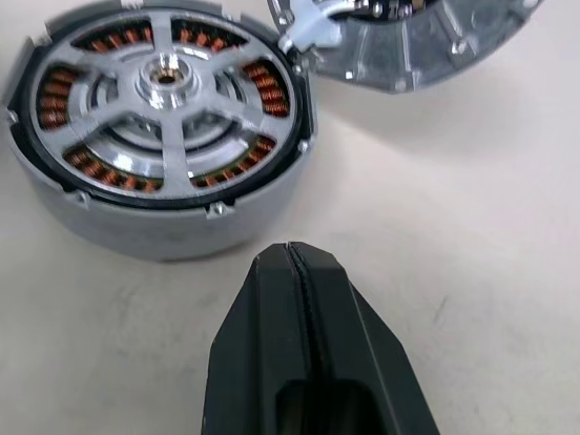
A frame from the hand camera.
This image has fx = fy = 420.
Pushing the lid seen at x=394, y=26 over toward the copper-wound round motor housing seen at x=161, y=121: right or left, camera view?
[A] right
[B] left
[B]
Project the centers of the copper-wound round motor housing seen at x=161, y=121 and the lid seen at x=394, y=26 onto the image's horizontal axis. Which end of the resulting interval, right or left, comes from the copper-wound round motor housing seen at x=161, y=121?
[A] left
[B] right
[A]
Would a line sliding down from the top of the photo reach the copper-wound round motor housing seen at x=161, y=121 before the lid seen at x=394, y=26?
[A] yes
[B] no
[B]
